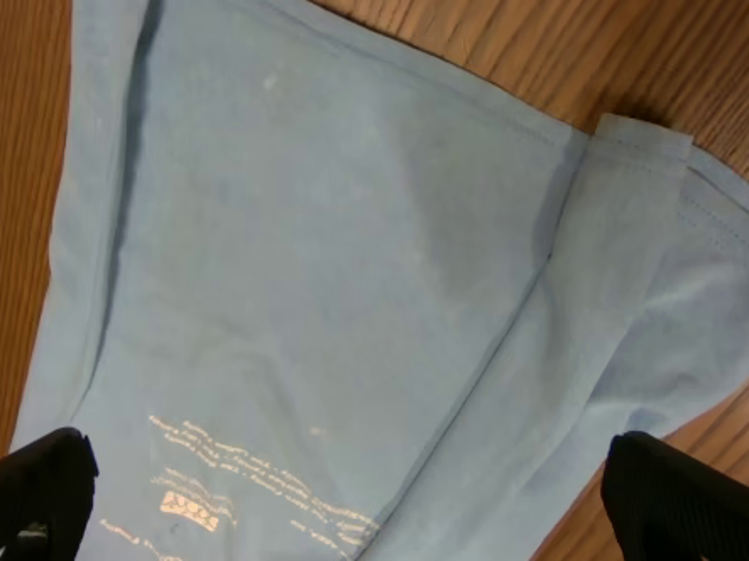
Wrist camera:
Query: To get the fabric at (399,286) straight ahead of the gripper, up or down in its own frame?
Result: down
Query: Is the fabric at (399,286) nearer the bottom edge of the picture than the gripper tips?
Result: no
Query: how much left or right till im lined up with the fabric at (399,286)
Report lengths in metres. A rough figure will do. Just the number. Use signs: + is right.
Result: 0.02
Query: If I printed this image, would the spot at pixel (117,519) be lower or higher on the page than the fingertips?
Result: lower
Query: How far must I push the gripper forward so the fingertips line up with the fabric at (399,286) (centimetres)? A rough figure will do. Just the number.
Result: 16
